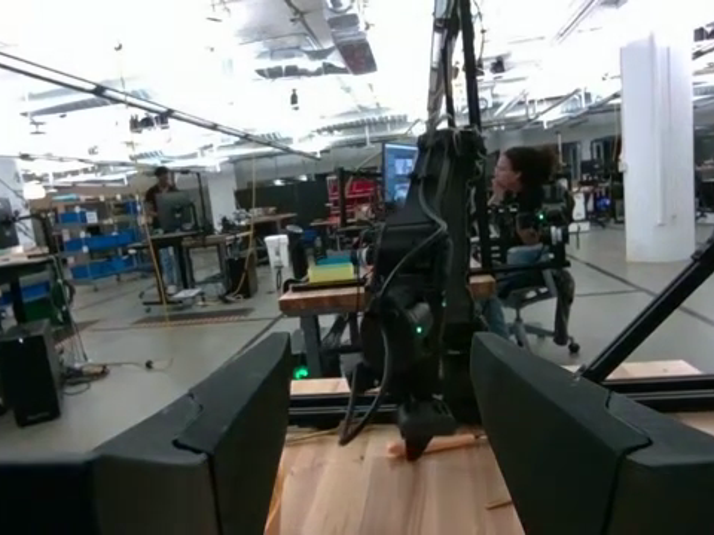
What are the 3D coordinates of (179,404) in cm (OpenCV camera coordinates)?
(-2.6, 2.0, 7.0)

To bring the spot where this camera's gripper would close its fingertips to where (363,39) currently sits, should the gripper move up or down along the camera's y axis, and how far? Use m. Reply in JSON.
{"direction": "up", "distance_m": 2.336}

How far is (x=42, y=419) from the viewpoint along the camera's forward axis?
3.041 m

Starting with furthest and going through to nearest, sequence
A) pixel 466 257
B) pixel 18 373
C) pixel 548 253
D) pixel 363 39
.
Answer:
pixel 363 39
pixel 18 373
pixel 548 253
pixel 466 257

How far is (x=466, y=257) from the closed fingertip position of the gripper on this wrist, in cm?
57.4

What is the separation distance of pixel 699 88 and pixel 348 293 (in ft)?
17.833

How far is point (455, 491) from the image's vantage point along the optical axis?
1.705 ft

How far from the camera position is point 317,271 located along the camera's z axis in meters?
2.084

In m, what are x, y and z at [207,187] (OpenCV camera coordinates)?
(-1.836, -0.975, 5.865)

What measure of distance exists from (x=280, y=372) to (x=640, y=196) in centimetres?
570.0

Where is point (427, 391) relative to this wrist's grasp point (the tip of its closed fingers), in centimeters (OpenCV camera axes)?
(6.9, 11.4, 41.1)

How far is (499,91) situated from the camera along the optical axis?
5532 millimetres

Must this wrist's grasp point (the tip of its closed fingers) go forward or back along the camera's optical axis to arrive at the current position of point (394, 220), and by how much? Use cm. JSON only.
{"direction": "forward", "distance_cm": 45.0}

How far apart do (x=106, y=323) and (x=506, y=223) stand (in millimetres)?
4706

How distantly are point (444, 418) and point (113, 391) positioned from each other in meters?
3.557

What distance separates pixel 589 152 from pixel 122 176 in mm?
5503

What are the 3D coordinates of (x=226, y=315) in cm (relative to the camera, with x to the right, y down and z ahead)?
(-142.5, 52.9, 522.8)

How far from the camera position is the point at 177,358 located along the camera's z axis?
4.008 metres

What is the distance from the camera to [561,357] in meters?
2.883

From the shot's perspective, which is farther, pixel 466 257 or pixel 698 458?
pixel 466 257

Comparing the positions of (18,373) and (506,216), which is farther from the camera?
(18,373)

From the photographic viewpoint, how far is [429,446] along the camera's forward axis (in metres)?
0.611

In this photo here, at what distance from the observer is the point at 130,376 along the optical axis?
12.105 ft

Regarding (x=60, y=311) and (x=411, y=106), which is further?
(x=411, y=106)

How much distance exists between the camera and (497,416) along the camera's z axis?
0.093 m

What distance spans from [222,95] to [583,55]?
4.096m

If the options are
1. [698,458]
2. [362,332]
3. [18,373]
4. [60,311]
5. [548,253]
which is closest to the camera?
[698,458]
